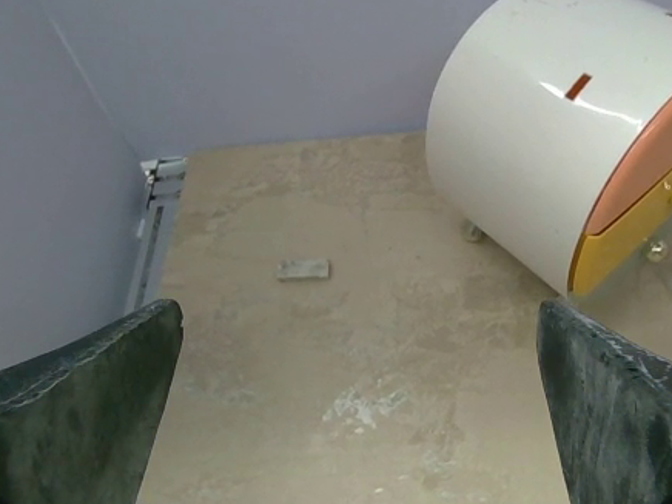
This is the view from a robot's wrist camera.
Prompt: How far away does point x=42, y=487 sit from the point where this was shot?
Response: about 0.095 meters

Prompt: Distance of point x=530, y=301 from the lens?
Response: about 0.578 meters

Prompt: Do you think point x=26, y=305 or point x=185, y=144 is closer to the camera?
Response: point x=26, y=305

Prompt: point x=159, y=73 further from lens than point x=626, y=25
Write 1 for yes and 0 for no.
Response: 1

